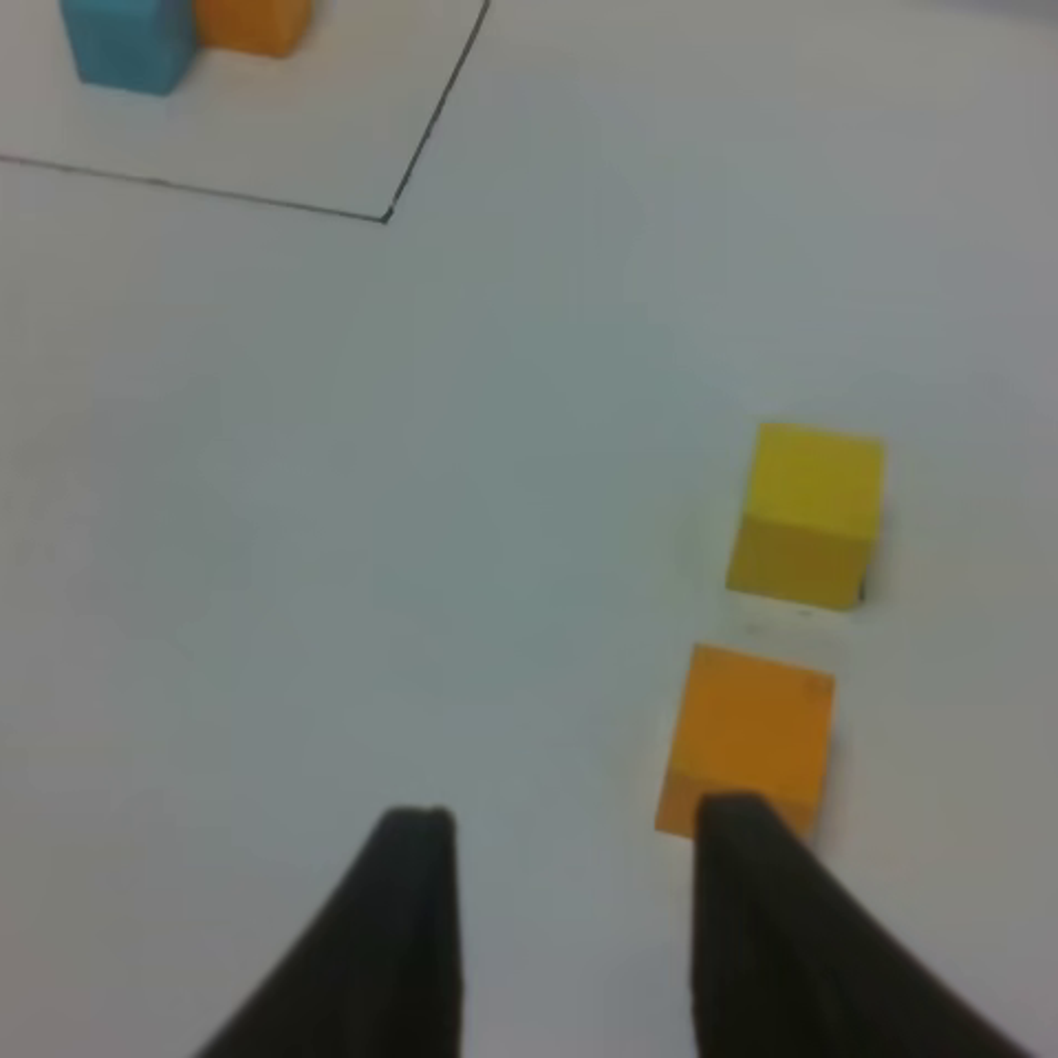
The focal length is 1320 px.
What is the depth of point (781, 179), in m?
0.578
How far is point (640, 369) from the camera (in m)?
0.502
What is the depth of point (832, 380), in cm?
49.8
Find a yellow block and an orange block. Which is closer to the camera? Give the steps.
Yellow block: at (810, 527), depth: about 40.2 cm
Orange block: at (757, 717), depth: about 36.3 cm
Compare the depths: 36.3 < 40.2
Answer: orange block
